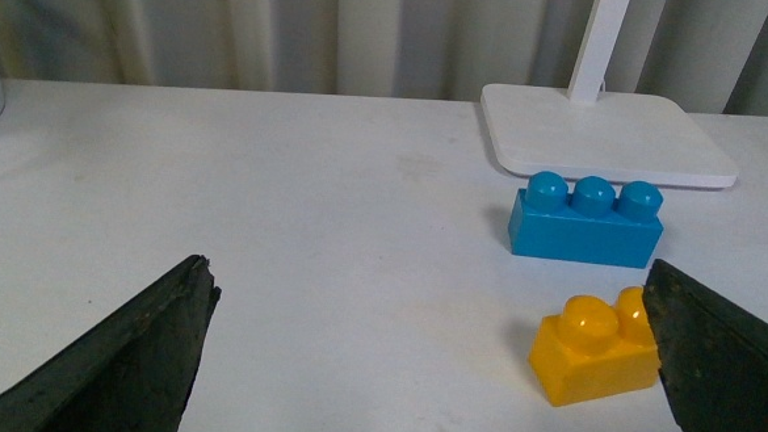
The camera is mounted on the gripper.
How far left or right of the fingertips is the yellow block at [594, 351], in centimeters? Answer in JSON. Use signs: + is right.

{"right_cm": 9.8}

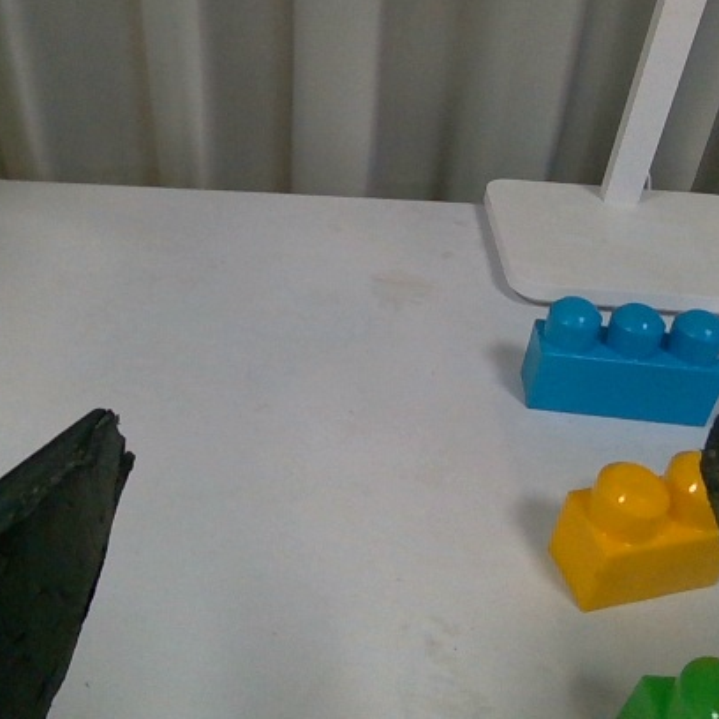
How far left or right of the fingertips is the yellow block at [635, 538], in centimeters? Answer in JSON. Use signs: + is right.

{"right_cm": 9.8}

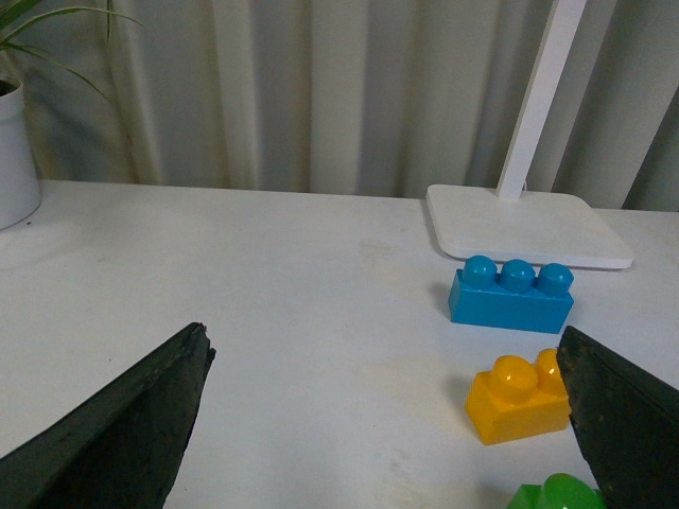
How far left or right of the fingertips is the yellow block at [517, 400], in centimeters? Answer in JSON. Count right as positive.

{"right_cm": 9.7}

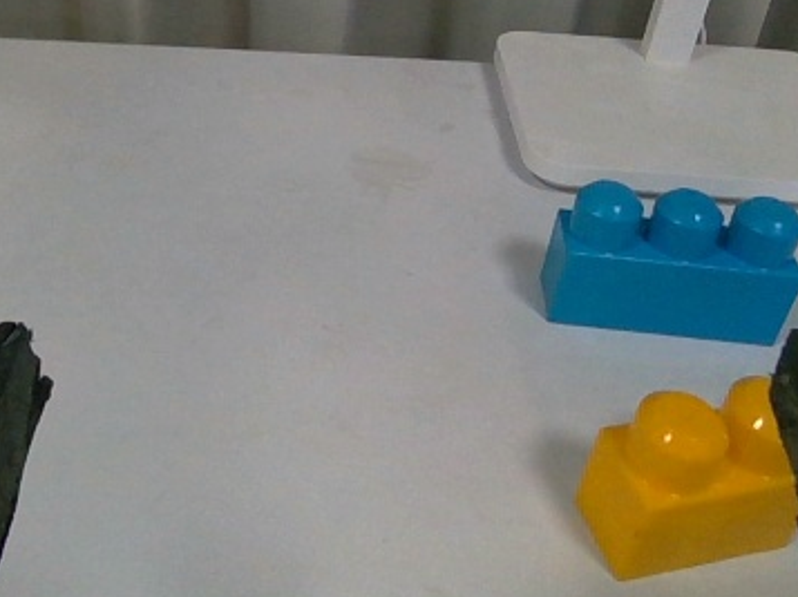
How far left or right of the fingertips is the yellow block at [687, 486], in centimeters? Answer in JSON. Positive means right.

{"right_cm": 9.8}

